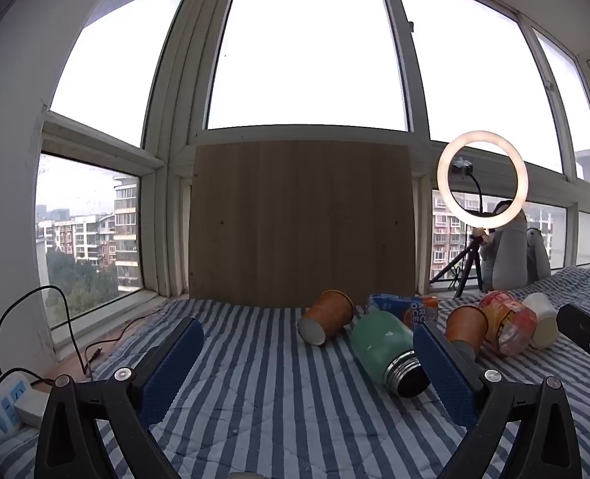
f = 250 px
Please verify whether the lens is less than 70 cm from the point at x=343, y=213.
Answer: yes
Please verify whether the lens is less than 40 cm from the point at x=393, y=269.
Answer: no
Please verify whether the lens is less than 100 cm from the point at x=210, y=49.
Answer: yes
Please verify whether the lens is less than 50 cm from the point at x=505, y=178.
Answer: no
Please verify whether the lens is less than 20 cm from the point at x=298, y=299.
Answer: no
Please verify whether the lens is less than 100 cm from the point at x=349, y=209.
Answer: yes
